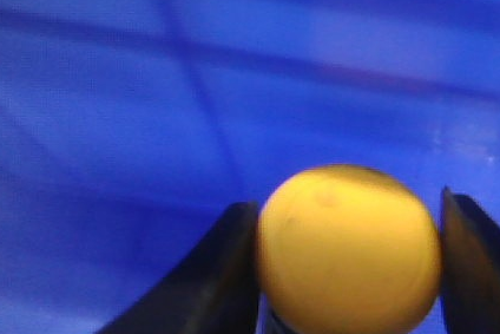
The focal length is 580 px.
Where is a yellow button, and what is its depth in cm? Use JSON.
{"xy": [348, 256], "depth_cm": 10.1}
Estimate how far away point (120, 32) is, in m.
0.12
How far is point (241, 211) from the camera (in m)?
0.11
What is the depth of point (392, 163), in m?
0.15
